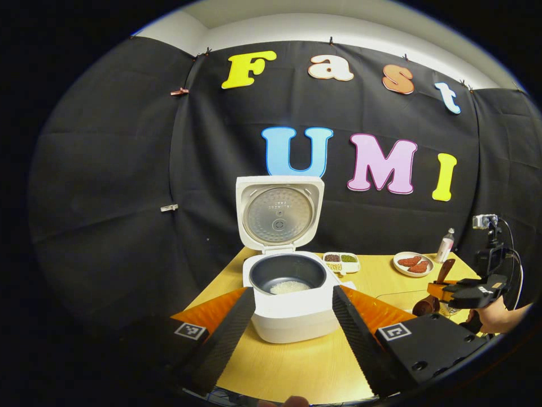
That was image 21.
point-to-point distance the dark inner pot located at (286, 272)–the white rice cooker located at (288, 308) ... 0.262 m.
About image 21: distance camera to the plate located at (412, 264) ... 0.568 m.
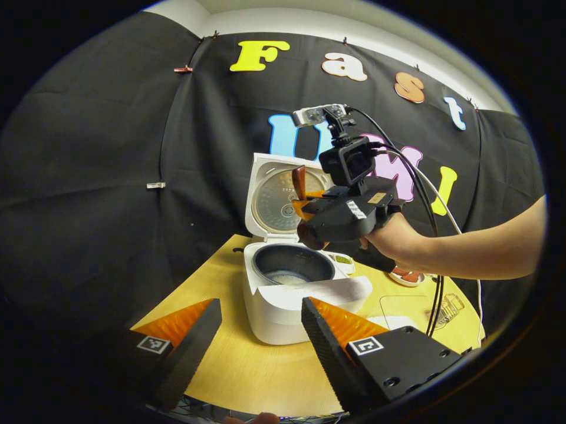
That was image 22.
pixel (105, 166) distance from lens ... 0.436 m.
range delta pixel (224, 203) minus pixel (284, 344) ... 0.537 m.
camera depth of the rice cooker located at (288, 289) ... 0.288 m.
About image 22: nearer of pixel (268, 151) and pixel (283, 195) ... Pixel (283, 195).
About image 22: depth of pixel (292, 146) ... 0.783 m.
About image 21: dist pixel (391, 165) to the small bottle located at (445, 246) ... 0.524 m.
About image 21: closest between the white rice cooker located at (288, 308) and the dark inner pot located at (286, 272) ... The white rice cooker.
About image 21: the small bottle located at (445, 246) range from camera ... 0.520 m.
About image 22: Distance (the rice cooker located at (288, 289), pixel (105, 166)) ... 0.742 m.
